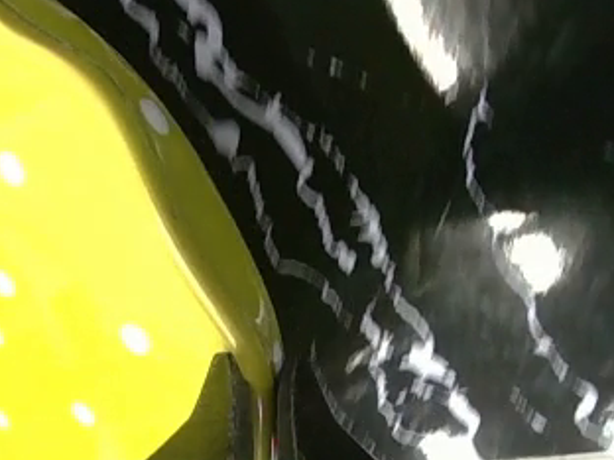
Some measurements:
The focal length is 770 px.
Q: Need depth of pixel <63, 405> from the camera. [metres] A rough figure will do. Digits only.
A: 0.20
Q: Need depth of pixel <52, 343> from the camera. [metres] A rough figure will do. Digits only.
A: 0.20
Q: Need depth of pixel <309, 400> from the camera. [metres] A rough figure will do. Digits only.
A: 0.12
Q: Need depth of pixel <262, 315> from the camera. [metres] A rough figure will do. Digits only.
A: 0.14
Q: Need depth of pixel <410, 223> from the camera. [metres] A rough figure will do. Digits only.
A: 0.16
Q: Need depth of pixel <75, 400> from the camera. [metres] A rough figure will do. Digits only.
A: 0.20
